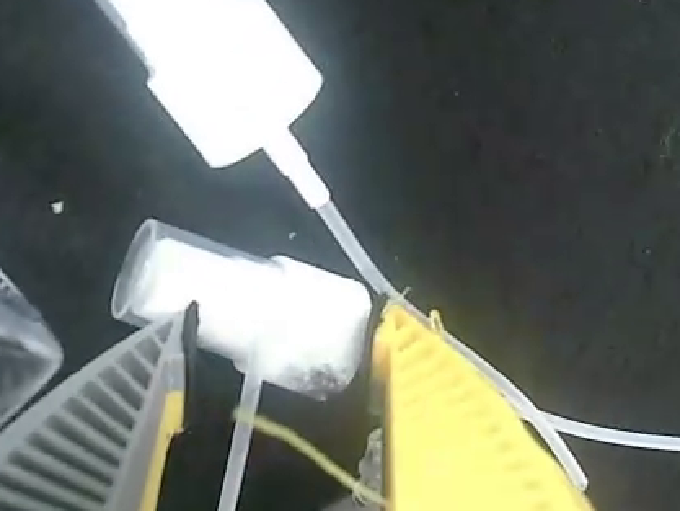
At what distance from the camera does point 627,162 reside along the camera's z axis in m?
0.180

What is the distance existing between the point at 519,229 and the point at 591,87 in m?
0.035

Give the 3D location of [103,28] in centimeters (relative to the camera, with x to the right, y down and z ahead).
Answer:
(-3.8, -3.7, 11.6)

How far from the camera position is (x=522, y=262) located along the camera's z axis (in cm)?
17.0

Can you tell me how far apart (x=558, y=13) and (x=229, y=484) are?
119mm

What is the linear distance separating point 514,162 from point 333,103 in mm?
46

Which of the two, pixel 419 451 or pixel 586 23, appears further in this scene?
pixel 586 23

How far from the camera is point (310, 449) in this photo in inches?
6.09

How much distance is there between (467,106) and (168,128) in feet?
0.208

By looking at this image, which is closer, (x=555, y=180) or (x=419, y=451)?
(x=419, y=451)

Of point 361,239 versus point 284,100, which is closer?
point 284,100

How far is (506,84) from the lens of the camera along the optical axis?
0.158 metres

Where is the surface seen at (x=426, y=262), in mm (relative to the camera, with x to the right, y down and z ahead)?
(18, 1, 157)

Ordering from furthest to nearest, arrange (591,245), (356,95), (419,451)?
(591,245) → (356,95) → (419,451)

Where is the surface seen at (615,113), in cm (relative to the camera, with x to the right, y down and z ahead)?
(6.2, -3.2, 17.5)

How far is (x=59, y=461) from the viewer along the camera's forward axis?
93 mm

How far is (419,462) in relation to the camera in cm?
9.7

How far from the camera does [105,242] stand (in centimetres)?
12.3

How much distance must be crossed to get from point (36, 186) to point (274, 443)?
70 millimetres

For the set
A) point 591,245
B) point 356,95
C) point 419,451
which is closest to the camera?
point 419,451

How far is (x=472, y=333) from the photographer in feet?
0.551

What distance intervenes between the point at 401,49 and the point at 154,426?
0.276 ft

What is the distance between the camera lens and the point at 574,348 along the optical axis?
0.604ft
